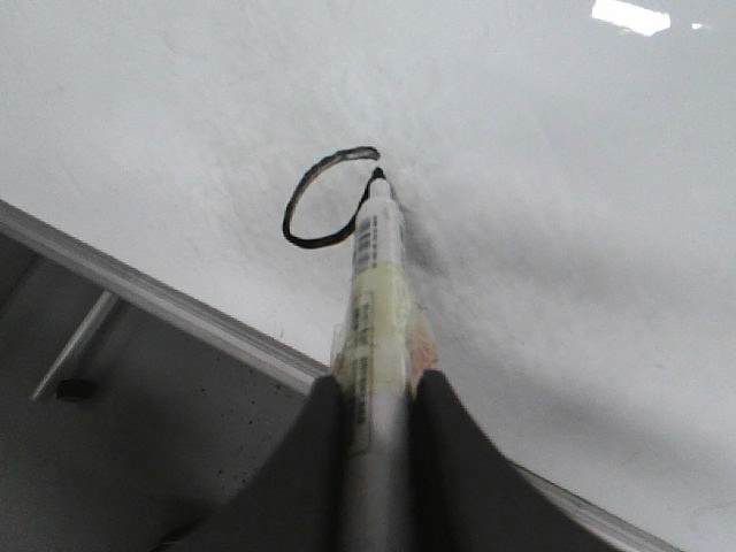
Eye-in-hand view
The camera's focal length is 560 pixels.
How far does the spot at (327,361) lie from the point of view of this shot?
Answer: 244 mm
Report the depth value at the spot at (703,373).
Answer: 171 mm
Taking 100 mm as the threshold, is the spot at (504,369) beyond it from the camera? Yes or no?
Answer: yes
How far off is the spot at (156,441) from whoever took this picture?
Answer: 1118 mm
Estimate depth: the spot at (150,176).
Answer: 243 mm
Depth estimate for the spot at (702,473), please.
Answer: 186 mm
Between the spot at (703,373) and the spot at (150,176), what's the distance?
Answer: 220 mm
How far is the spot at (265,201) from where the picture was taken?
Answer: 220 mm
